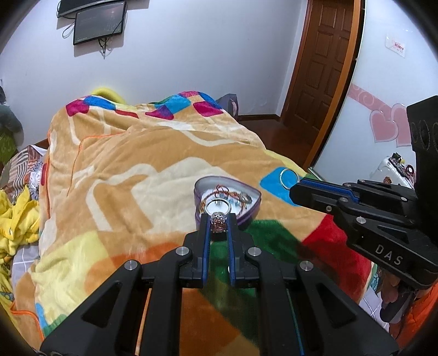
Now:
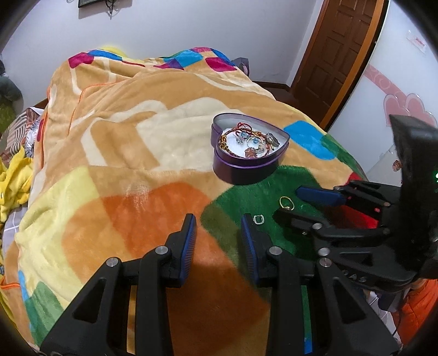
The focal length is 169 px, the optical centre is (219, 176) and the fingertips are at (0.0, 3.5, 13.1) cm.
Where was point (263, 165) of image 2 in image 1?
[237, 224]
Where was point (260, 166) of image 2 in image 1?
[234, 226]
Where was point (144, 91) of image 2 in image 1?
[136, 153]
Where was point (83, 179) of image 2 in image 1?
[94, 241]
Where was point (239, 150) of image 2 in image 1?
[216, 212]
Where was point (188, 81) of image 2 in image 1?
[174, 140]
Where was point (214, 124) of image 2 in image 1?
[196, 189]
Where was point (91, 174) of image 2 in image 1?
[101, 238]
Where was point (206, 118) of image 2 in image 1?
[190, 179]
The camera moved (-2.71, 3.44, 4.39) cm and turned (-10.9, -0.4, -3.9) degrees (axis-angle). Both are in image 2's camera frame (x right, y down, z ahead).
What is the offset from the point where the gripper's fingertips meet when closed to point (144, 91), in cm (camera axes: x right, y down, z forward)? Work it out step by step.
Match in image 1: (136, 153)
Lens distortion: too large to triangulate
Depth ≈ 24.3 cm
Right of the camera ≈ -12.8 cm
Down from the camera ≈ -14.7 cm
Offset = (right, down, depth) - fingertips = (-12.8, -14.7, 24.3) - (0.0, 3.5, 13.1) = (-12.8, -18.2, 11.2) cm
Between the fingers? no
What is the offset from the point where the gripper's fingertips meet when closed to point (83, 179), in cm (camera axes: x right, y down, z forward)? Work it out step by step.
Match in image 1: (94, 241)
Lens distortion: too large to triangulate
Depth ≈ 11.4 cm
Right of the camera ≈ -12.2 cm
Down from the camera ≈ 0.3 cm
Offset = (right, down, depth) - fingertips = (-12.2, 0.3, 11.4) - (0.0, 3.5, 13.1) = (-12.2, -3.2, -1.7) cm
Between the fingers? no
